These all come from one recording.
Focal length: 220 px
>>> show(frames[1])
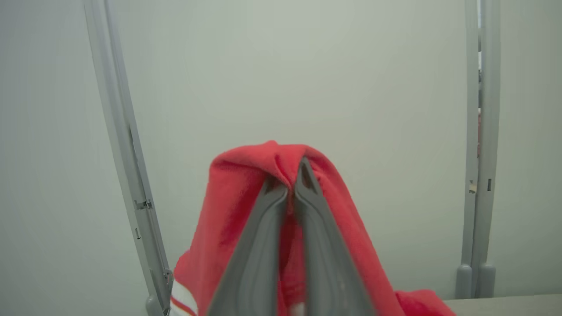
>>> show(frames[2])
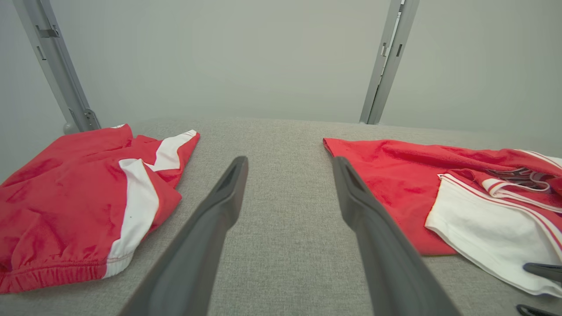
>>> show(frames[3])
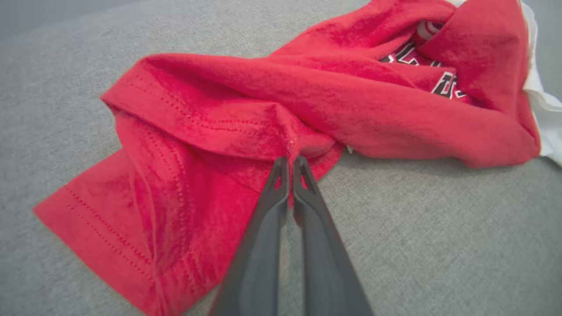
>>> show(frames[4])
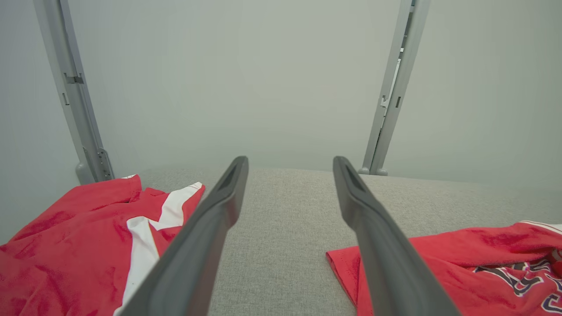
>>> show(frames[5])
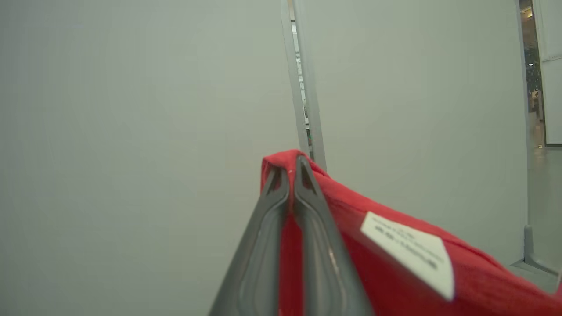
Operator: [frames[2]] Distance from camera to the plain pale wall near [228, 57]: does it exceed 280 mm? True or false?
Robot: True.
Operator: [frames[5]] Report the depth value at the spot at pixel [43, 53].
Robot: 477 mm.
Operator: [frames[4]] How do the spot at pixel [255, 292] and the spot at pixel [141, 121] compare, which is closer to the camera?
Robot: The spot at pixel [255, 292].
